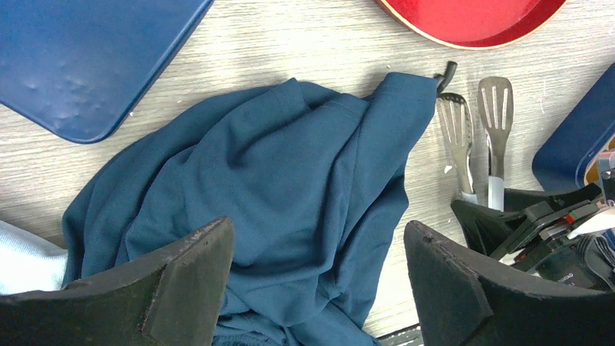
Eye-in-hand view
Question: To get to the navy box lid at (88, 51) in this view, which way must the red tray at (469, 24) slide, left or right?
Answer: left

Question: Relative to the dark blue cloth at (281, 156), is the navy box lid on the left or the right in the image?
Answer: left

Question: As seen in the frame, should the navy box lid be carried up or down to reach the dark blue cloth at (281, 156)?
Answer: down

